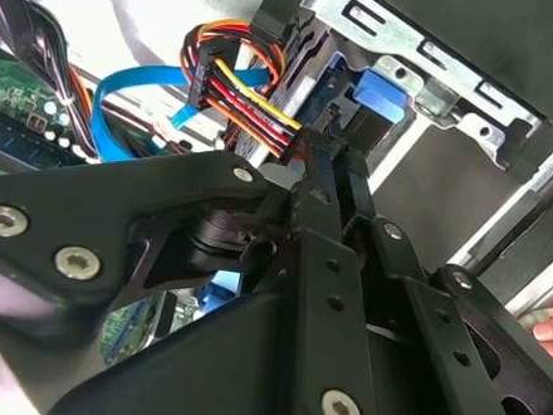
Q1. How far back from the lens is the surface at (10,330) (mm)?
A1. 69 mm.

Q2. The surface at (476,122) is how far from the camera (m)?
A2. Its depth is about 0.160 m.

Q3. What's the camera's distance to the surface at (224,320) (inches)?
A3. It's 3.1 in away.

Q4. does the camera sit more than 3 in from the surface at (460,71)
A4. yes

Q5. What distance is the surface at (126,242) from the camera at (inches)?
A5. Its depth is about 3.2 in.

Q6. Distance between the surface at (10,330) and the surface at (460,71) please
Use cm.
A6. Around 12.9 cm, point to point.

